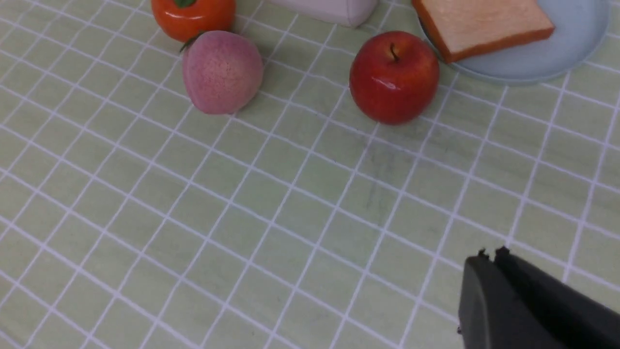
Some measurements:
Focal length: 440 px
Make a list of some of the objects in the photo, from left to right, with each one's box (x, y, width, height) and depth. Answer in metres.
pink peach: [182, 31, 81, 83], 0.407 m
red apple: [350, 31, 89, 94], 0.374 m
bread slice: [412, 0, 143, 63], 0.415 m
light blue plate: [450, 0, 160, 85], 0.441 m

